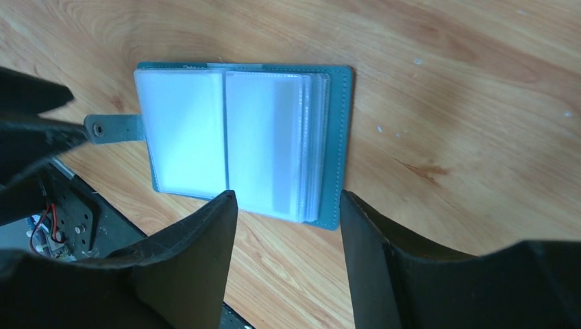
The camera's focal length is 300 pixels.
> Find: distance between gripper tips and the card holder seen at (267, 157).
Around 48 mm
